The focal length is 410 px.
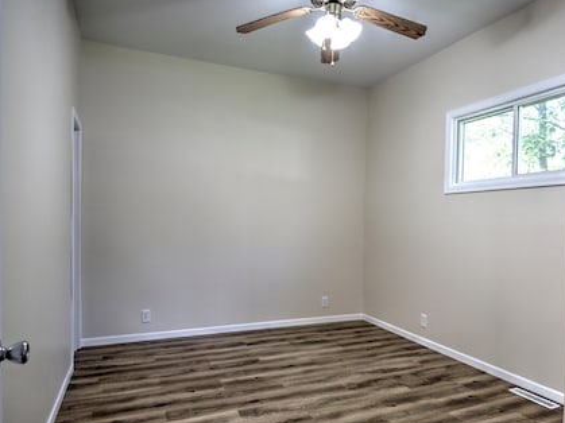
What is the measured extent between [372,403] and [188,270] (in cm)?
240

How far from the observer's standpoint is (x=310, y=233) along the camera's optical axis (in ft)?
15.9

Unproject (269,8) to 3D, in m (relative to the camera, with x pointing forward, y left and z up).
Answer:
(3.27, 0.09, 1.54)

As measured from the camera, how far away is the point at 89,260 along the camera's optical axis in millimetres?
4048

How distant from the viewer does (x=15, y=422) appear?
1719mm

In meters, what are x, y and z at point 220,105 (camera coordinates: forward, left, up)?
(4.50, 0.63, 1.10)

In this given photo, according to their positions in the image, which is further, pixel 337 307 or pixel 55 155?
pixel 337 307

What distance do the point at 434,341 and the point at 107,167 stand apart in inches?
139

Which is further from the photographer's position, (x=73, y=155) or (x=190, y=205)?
(x=190, y=205)

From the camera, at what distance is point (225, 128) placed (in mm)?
4514

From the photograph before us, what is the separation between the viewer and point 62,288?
2.91 metres

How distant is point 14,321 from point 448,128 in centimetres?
350

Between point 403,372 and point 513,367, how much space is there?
0.83m

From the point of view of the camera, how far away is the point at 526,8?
2977 millimetres

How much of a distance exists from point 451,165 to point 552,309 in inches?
60.9

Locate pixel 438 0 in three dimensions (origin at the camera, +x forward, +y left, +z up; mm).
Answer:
(3010, -1155, 1541)

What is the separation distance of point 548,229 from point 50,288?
3210mm

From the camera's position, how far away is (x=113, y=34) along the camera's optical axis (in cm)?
388

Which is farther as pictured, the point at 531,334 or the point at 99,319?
the point at 99,319

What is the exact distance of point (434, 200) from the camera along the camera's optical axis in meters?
3.89

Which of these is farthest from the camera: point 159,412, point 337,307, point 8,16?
point 337,307

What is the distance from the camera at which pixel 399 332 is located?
4.32 m

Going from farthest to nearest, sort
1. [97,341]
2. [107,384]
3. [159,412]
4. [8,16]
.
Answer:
[97,341] > [107,384] > [159,412] > [8,16]
